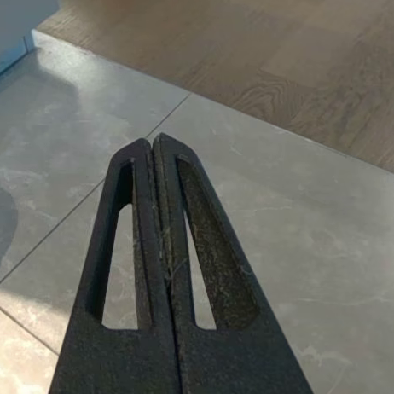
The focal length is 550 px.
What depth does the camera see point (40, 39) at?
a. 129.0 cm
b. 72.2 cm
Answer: a
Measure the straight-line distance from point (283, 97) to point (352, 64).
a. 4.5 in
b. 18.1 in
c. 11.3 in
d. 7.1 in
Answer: d
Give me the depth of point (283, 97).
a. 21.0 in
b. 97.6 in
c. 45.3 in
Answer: c
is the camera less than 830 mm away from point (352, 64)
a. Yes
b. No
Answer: b
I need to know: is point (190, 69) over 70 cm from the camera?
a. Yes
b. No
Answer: a
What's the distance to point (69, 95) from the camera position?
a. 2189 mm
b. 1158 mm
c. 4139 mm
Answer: b
